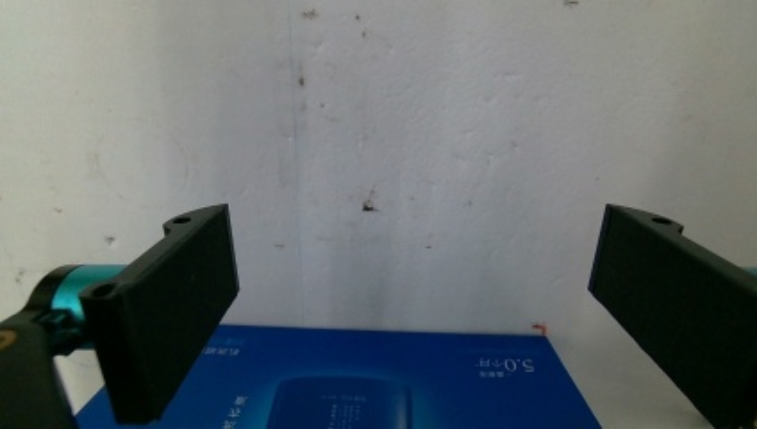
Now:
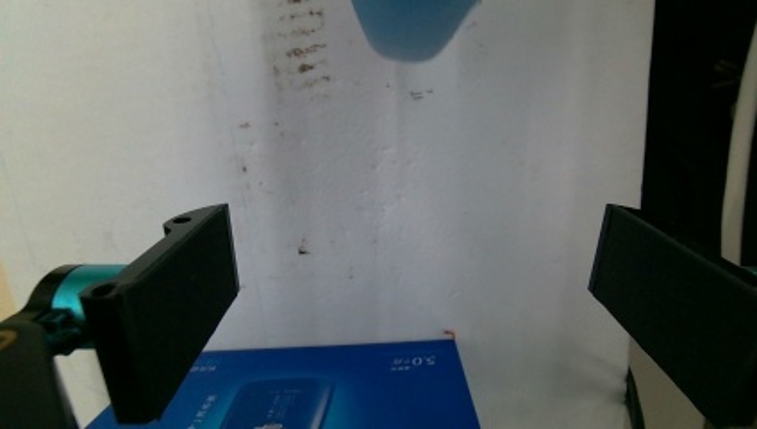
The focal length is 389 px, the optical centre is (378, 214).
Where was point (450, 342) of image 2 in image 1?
[543, 339]
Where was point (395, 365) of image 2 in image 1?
[483, 368]
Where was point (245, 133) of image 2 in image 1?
[309, 26]
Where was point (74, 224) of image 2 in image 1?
[42, 137]
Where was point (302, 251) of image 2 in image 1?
[368, 206]
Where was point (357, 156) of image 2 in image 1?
[467, 80]
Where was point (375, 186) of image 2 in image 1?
[484, 127]
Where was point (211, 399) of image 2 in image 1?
[240, 402]
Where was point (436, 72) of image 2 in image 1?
out of view
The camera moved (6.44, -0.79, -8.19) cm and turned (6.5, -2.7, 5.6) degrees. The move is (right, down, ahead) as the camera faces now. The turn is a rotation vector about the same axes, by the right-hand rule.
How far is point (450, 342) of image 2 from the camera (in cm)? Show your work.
In image 1: (543, 339)
Lens distortion: small
Corrected for the turn = (543, 339) rotated by (-6.5, 2.7, -5.6) degrees = (587, 374)
Shift in x = 587 - 450 = 137 px
Pixels from centre = 587 - 378 = 209 px
Depth = (focal length * move right - pixels from centre * move ahead) / shift = (389 * 6.44 - 209 * (-8.19)) / 137 = (2505.16 - (-1711.71)) / 137 = 4216.87 / 137 = 30.8 cm
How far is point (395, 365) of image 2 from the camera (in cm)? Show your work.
In image 1: (483, 368)
Lens distortion: small
Corrected for the turn = (483, 368) rotated by (-6.5, 2.7, -5.6) degrees = (527, 412)
Shift in x = 527 - 395 = 132 px
Pixels from centre = 527 - 378 = 149 px
Depth = (focal length * move right - pixels from centre * move ahead) / shift = (389 * 6.44 - 149 * (-8.19)) / 132 = (2505.16 - (-1220.31)) / 132 = 3725.47 / 132 = 28.2 cm
